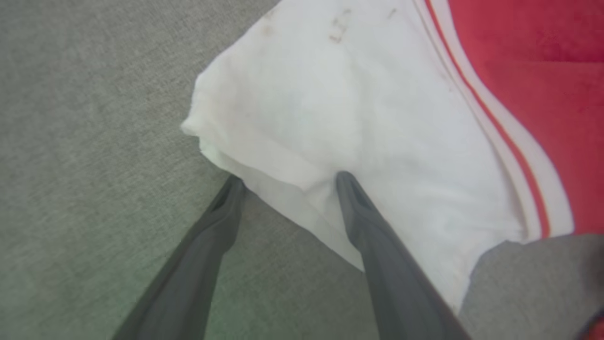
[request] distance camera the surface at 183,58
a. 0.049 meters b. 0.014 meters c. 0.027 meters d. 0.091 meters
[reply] d. 0.091 meters
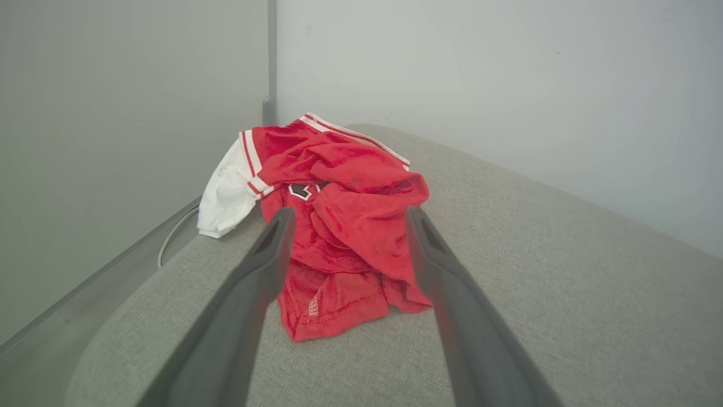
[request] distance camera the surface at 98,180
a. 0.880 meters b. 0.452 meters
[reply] b. 0.452 meters
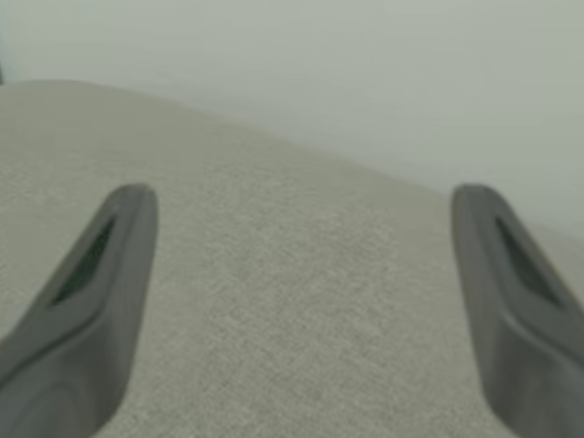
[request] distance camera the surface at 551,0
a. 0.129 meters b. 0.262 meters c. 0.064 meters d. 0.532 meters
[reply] d. 0.532 meters
